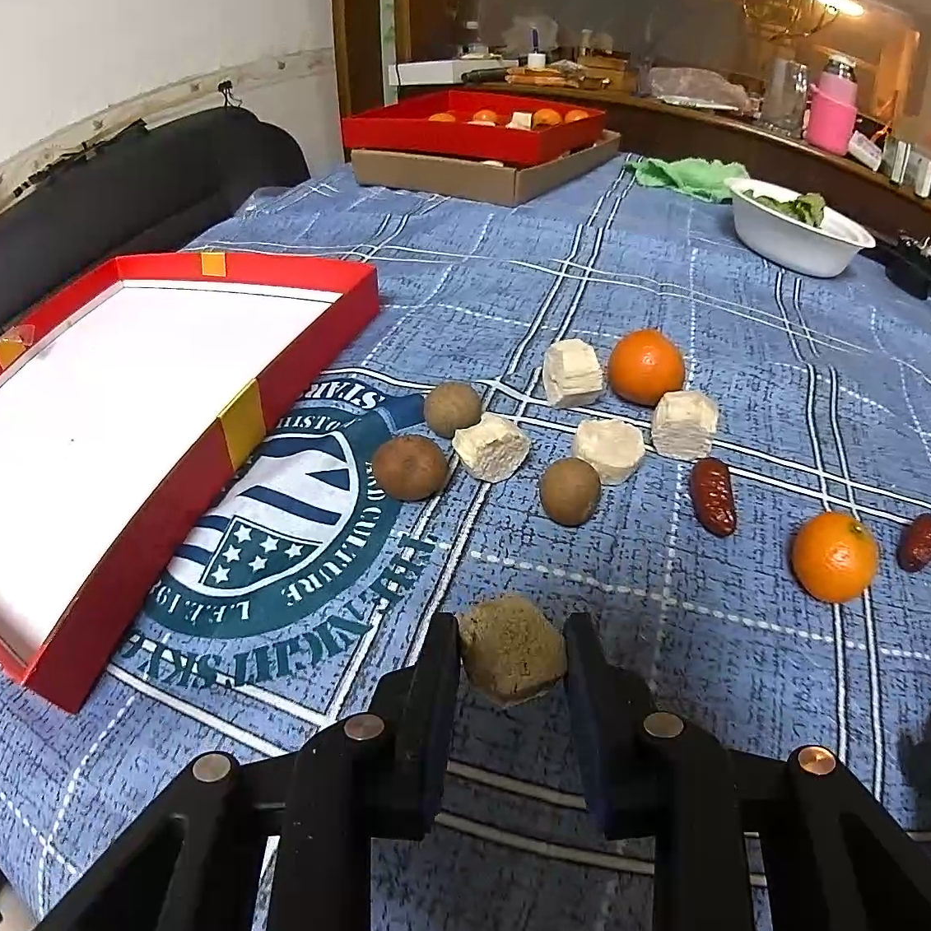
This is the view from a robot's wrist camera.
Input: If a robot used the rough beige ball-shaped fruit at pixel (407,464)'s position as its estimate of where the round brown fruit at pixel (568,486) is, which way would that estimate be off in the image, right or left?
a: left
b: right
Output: a
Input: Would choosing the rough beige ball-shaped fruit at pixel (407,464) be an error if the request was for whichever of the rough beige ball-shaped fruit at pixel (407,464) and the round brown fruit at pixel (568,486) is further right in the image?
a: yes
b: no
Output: a
